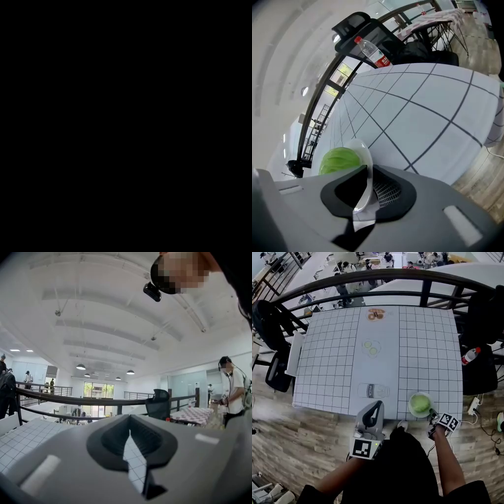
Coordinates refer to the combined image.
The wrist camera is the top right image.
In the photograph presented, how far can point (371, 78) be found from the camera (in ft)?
0.89

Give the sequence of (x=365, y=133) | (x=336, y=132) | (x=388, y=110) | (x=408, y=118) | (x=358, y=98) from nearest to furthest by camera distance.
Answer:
1. (x=408, y=118)
2. (x=388, y=110)
3. (x=365, y=133)
4. (x=358, y=98)
5. (x=336, y=132)

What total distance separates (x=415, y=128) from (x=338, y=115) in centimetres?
44.5

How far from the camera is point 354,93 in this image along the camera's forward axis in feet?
1.15

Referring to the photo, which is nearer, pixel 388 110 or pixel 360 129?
pixel 388 110

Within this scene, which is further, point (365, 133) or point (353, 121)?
point (353, 121)

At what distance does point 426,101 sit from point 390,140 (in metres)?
0.08

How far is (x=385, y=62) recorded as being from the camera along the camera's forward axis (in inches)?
11.10

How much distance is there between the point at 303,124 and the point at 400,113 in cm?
104.4

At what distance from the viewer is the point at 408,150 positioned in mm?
87

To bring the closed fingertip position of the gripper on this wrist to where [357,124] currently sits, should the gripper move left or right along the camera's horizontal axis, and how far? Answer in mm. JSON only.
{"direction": "left", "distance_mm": 39}

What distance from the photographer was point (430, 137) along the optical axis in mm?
76

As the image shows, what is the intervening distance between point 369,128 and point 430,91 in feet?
0.42

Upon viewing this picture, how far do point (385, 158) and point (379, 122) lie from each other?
68mm

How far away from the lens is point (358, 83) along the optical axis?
15.09 inches

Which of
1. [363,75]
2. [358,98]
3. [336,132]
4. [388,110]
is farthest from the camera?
[363,75]

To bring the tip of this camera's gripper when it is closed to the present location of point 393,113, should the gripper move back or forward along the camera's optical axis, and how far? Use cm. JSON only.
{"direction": "forward", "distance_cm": 2.3}

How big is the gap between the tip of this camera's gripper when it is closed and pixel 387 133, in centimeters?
5.6

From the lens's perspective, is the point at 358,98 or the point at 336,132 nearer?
the point at 358,98

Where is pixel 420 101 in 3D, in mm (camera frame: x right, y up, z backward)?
(63, 36, -101)

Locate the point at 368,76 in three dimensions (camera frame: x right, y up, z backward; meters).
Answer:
(-0.046, 0.249, -0.328)

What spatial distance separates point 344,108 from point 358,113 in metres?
0.19

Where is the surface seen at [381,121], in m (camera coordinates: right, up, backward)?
(0.007, 0.010, -0.141)

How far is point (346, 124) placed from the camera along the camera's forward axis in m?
0.26

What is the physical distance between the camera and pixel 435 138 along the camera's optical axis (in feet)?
0.23

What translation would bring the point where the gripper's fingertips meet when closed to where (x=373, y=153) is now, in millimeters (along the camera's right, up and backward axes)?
(9, 8, -20)

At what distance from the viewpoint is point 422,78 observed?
0.11 metres
